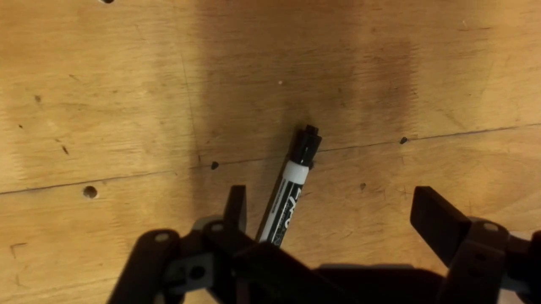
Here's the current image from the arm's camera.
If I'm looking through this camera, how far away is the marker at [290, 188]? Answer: approximately 22.1cm
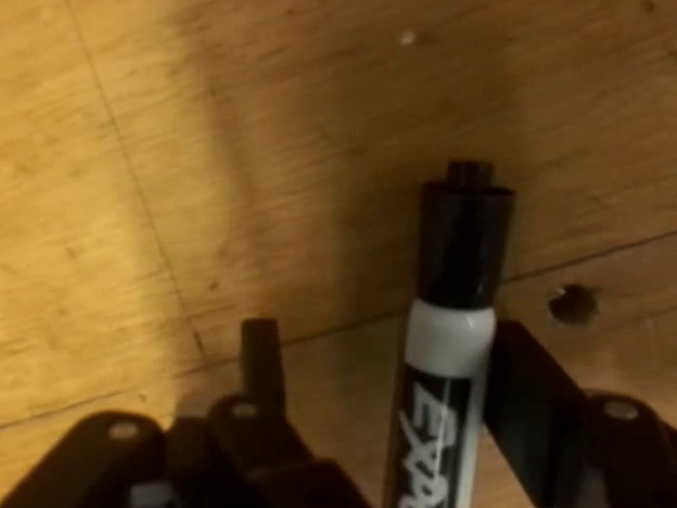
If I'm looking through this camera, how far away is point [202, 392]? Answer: approximately 18.5cm
